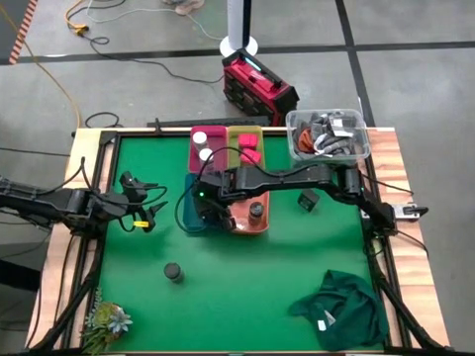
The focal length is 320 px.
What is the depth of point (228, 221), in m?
0.892
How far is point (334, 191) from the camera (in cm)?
71.9
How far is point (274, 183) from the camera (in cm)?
73.1
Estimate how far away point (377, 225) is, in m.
0.904
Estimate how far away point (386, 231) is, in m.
0.910
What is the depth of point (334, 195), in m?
0.727
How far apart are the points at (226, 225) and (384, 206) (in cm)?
45.3
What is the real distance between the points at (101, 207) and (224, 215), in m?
0.329
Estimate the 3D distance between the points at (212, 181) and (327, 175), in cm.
27.0
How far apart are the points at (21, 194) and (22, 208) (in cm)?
9.8
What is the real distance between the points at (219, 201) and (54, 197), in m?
0.409
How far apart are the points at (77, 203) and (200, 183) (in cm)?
30.7
